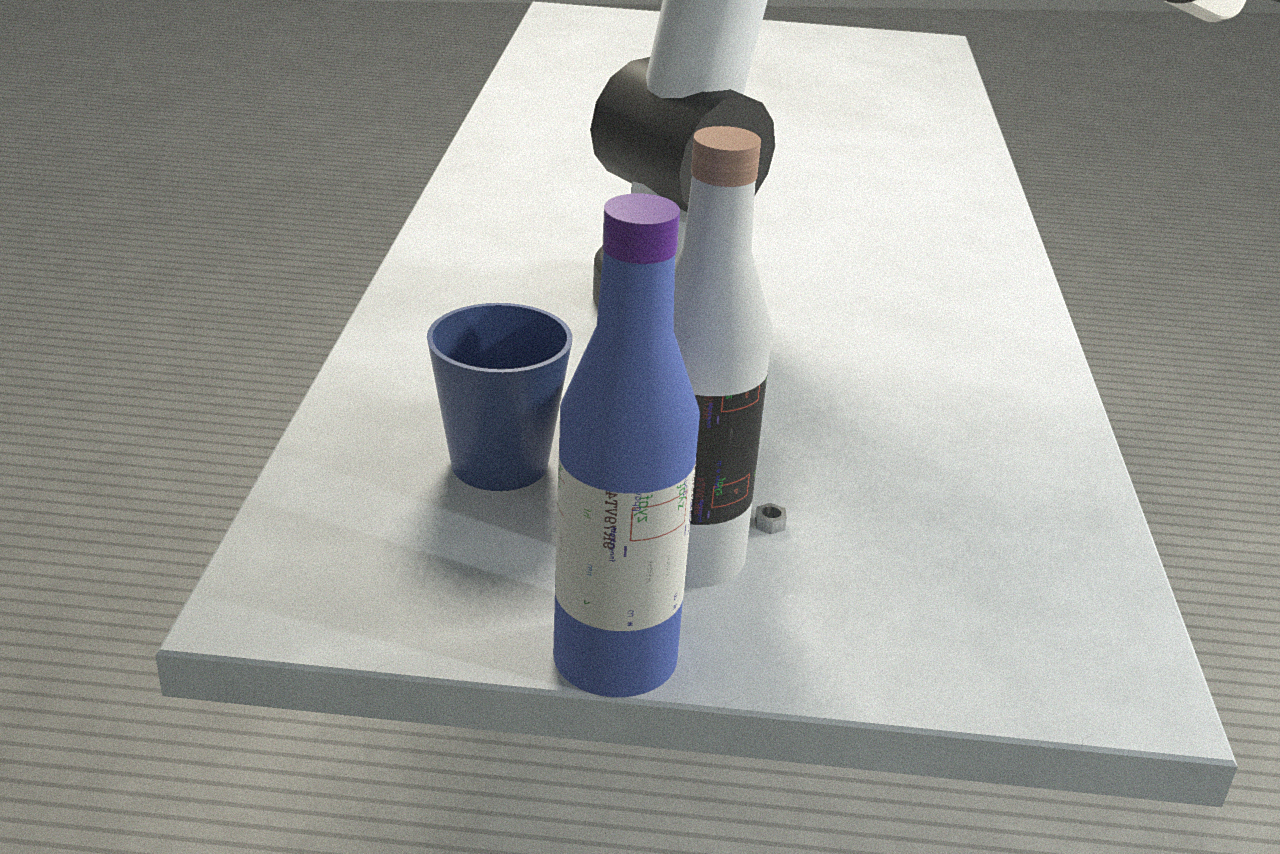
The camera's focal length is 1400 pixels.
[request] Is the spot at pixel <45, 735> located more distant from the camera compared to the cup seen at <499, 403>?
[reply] Yes.
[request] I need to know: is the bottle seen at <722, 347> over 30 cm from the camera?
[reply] Yes.
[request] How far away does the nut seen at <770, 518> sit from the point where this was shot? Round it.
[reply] 76 cm.
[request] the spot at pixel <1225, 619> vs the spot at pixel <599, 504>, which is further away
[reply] The spot at pixel <1225, 619>.
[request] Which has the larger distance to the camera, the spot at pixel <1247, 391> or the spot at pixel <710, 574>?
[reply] The spot at pixel <1247, 391>.
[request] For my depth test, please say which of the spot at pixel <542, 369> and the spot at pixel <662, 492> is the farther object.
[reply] The spot at pixel <542, 369>.
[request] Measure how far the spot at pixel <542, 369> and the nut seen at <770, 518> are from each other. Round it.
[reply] 15 cm.
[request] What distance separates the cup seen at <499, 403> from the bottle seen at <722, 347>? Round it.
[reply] 15 cm.
